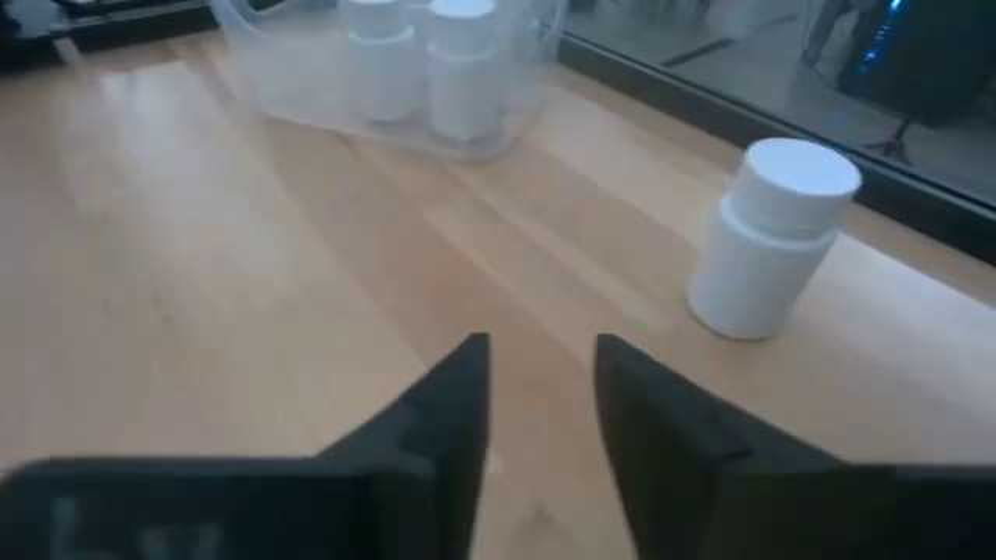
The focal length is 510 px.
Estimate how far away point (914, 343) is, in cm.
20.5
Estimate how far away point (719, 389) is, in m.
0.189
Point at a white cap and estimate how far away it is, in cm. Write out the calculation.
Position in the image: (797, 181)
Edge pixels: (740, 165), (843, 211)
Size in the image = √((843 - 740)² + (211 - 165)²) = 113 px
Real size ≈ 3.6 cm
Depth = focal length × real size / size in the image = 510 × 3.6 / 113 = 16.2 cm
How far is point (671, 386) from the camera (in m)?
0.080
